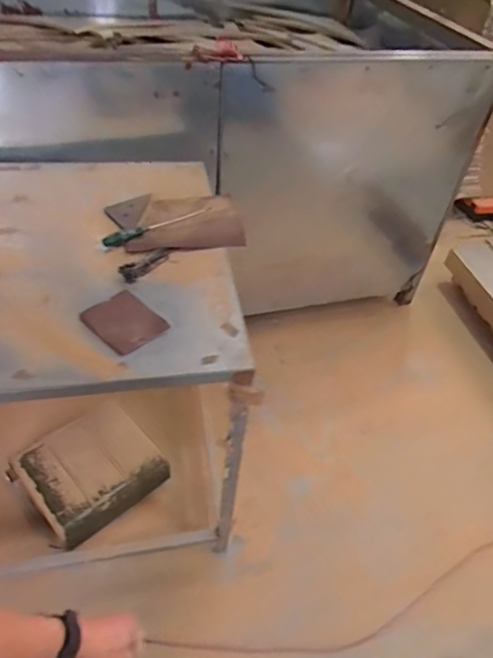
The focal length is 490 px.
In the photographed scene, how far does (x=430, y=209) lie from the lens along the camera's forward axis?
6.358 feet

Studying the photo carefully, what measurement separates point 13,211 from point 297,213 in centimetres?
102.8

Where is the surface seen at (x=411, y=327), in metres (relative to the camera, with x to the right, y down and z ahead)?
(0.771, -0.009, 2.281)

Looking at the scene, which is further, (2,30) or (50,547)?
(2,30)

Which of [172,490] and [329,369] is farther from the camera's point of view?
[329,369]

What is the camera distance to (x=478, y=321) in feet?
7.64

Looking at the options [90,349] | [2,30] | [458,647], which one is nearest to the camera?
[90,349]

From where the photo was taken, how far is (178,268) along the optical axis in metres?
1.06

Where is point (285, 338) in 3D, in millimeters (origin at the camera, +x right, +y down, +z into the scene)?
(171, 40, 2127)

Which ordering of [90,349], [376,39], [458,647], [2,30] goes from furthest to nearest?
[376,39] > [2,30] > [458,647] > [90,349]

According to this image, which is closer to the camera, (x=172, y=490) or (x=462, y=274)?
(x=172, y=490)

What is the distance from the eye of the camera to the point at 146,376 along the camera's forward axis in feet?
2.75

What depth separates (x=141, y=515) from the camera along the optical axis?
5.358ft

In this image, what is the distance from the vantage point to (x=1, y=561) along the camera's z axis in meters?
1.48

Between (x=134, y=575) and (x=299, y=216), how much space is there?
4.419 ft

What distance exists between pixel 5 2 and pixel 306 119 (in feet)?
3.80

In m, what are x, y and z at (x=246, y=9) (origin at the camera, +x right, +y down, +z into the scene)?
(-0.002, -1.378, 2.106)

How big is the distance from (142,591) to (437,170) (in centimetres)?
173.8

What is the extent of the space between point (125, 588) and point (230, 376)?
939mm

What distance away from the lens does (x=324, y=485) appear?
5.707 ft

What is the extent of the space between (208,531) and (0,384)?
878mm

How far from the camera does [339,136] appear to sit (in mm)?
1655

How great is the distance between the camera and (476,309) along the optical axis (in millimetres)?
2355
